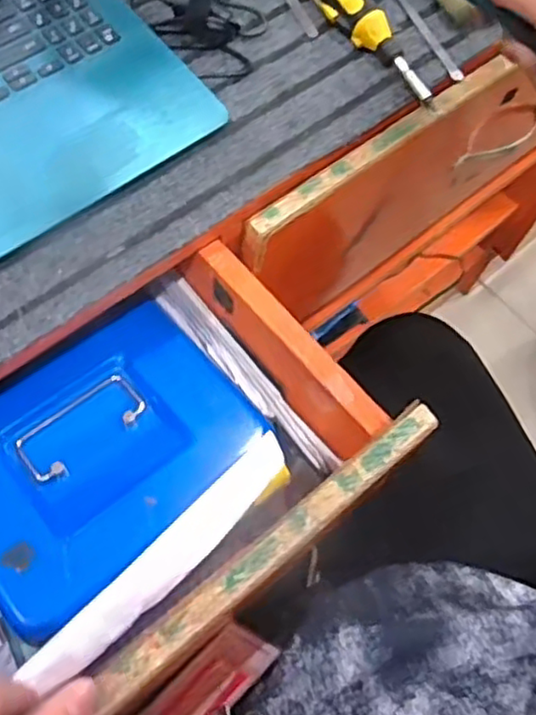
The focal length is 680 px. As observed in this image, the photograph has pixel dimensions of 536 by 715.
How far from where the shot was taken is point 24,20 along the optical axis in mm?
467

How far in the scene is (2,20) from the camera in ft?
1.52

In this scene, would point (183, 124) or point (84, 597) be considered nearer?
point (84, 597)

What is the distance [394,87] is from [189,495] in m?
0.33

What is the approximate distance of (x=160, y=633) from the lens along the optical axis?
1.118ft

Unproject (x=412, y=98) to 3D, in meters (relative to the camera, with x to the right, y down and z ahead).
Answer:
(0.106, -0.190, 0.494)

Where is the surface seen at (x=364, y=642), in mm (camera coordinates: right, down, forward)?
(48, 141, 349)

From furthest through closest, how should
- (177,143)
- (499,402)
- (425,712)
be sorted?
(499,402) → (177,143) → (425,712)

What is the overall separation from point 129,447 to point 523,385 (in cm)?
101.6

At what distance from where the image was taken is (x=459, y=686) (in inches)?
13.28

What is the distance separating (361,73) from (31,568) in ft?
1.32

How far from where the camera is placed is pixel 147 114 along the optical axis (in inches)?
17.51

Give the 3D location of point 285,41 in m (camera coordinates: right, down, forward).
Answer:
(0.014, -0.242, 0.509)

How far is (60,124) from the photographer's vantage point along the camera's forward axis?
1.424 feet

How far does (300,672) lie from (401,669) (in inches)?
1.99

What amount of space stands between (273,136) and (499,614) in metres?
0.32

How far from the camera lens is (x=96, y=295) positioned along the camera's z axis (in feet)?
1.34

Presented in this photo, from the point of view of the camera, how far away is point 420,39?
1.718 feet

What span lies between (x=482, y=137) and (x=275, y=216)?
27.7 centimetres

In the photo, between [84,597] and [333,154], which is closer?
[84,597]

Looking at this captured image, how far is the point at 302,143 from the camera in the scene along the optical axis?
0.47 metres

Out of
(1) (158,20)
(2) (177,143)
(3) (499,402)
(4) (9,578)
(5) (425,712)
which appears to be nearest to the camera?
(5) (425,712)

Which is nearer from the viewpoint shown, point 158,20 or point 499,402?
point 158,20
